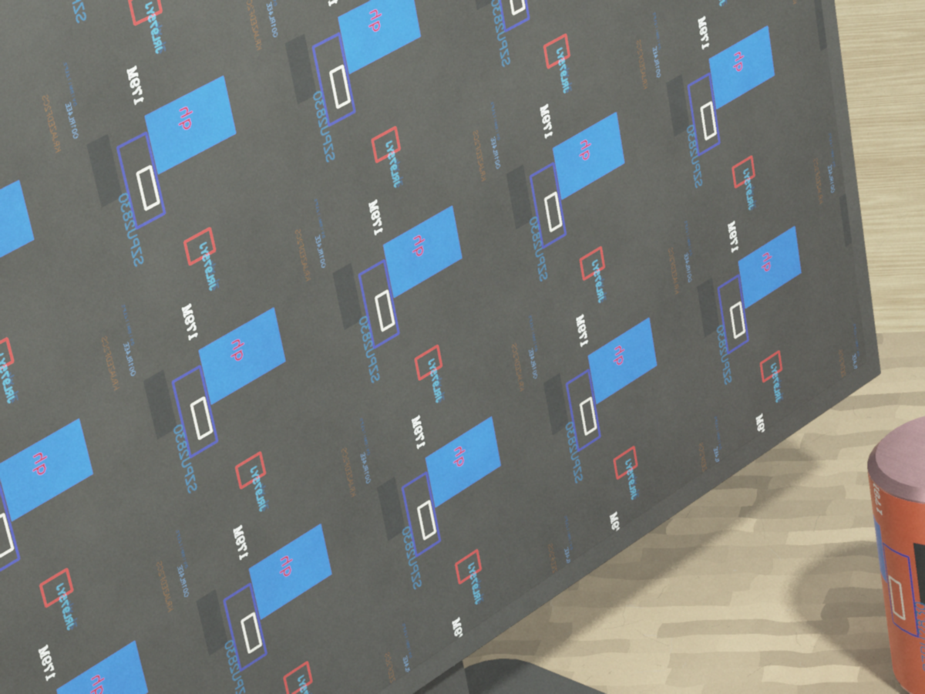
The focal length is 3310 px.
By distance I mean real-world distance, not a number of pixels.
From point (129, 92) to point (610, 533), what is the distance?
1.121 feet

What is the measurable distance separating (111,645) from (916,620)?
366 millimetres

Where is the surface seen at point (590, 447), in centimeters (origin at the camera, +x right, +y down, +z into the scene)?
(5.4, 4.2, 138.1)

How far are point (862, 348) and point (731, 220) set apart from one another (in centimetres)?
12.1

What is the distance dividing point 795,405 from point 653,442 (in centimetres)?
9.2

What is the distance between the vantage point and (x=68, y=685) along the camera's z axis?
47.59 inches

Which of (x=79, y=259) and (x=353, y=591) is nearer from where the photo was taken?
(x=79, y=259)

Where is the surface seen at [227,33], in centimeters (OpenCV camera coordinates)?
(-8.5, -11.3, 119.2)

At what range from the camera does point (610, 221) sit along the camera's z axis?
1.358m

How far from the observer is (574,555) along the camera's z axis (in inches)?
54.71

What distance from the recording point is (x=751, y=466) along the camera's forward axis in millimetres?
1625

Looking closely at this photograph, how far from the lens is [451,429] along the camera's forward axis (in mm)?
1320

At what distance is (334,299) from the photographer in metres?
1.259

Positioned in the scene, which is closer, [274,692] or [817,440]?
[274,692]

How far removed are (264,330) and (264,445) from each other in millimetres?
45

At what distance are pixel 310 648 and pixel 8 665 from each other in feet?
0.485

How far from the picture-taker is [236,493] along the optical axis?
49.05 inches

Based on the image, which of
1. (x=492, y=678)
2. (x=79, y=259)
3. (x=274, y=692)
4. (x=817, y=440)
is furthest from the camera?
(x=817, y=440)

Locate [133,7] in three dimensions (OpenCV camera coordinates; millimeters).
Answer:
(-115, -119, 1160)

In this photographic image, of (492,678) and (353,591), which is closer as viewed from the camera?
(353,591)

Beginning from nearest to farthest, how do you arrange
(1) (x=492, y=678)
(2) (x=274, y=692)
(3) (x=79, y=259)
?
(3) (x=79, y=259)
(2) (x=274, y=692)
(1) (x=492, y=678)

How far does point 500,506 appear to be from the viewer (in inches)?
53.17

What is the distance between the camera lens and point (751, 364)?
4.736 feet
